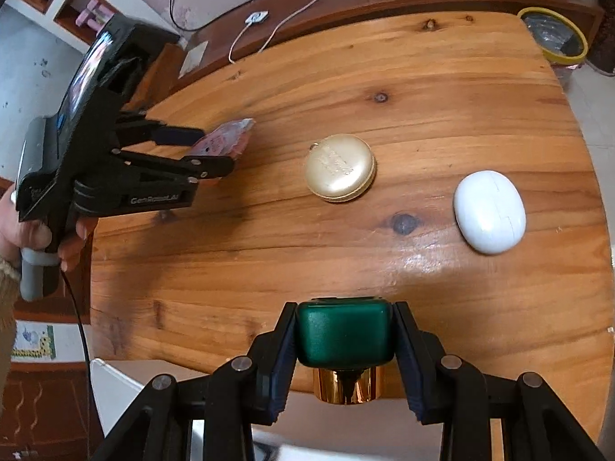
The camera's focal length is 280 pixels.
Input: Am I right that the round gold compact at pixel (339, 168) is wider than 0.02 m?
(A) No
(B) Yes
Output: (B)
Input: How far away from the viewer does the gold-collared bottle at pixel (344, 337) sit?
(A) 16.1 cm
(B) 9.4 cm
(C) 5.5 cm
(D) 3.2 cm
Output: (B)
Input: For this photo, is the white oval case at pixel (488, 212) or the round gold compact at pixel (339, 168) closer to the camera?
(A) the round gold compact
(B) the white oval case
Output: (B)
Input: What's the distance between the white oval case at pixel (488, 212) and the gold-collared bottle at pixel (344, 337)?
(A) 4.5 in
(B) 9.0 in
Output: (A)
